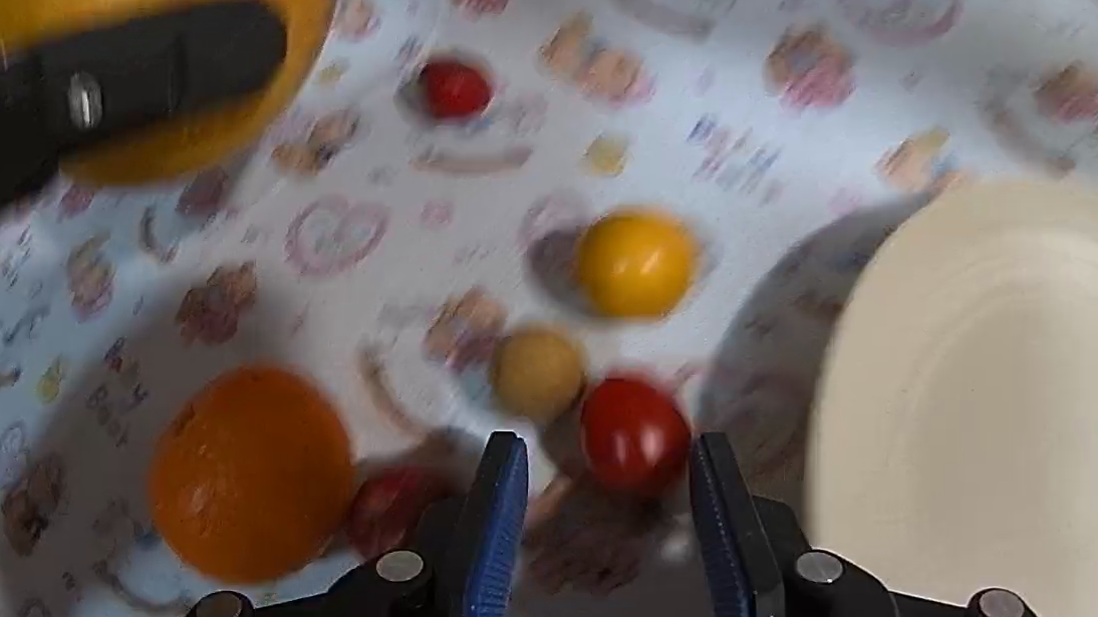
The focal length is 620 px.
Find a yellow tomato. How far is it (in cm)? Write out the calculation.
Pixel: (637, 264)
Endpoints: (574, 265), (699, 265)
Apparent span = 699 − 574 = 125 px
Physical span ≈ 3.0 cm
Depth = focal length × physical span ÷ apparent span = 620 × 3.0 ÷ 125 = 14.9 cm
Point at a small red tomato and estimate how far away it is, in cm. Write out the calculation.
Pixel: (632, 432)
Endpoints: (631, 500), (636, 374)
Apparent span = √((636 − 631)² + (500 − 374)²) = 126 px
Physical span ≈ 2.7 cm
Depth = focal length × physical span ÷ apparent span = 620 × 2.7 ÷ 126 = 13.3 cm
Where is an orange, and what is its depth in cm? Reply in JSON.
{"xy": [252, 471], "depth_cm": 9.6}
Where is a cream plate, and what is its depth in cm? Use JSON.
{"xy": [1059, 468], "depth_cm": 12.1}
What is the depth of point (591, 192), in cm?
18.6
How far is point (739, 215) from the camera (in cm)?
18.0
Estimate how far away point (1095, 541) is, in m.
0.11
